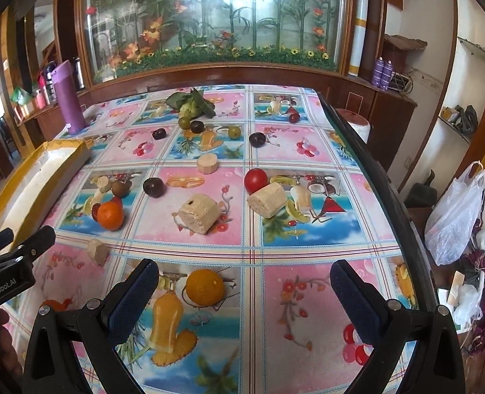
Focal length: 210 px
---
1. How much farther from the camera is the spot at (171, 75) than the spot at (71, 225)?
Approximately 0.867 meters.
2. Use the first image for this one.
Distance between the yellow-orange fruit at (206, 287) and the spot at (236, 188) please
0.143 meters or so.
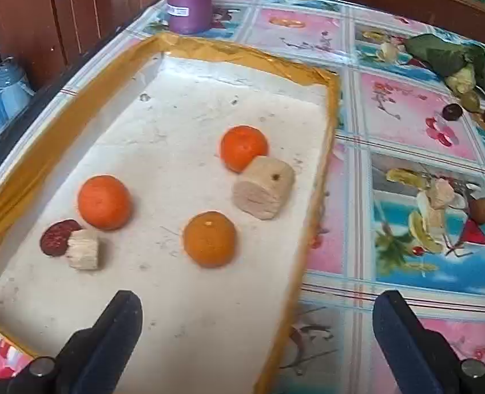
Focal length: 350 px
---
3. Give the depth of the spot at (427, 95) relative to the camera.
Close to 0.375 meters.
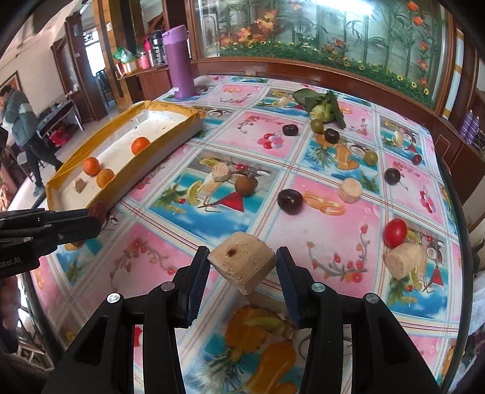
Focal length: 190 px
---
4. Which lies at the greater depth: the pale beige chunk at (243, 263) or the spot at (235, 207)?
I'd go with the spot at (235, 207).
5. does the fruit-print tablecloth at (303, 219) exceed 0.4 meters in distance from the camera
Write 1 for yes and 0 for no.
0
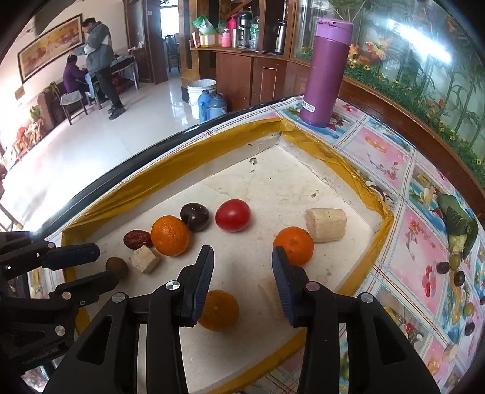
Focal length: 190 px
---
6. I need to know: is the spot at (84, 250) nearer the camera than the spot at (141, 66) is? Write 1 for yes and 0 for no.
1
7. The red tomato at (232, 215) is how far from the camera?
I'd estimate 0.161 meters.
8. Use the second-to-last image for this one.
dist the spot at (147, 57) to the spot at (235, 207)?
I get 1.905 meters.
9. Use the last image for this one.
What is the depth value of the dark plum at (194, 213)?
0.166 meters.
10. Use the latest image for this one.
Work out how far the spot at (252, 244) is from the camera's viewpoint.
That's 0.171 meters.
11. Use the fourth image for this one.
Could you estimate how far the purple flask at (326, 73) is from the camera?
I'd estimate 0.235 meters.
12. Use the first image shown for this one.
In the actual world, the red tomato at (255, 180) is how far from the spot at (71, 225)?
Somewhere around 0.268 meters.
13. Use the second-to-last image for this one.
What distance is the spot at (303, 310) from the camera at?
0.065 meters from the camera.
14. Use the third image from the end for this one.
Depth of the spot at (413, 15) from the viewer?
Maybe 1.068 meters.
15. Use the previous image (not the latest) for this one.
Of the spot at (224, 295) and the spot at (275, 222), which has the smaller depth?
I'd say the spot at (224, 295).
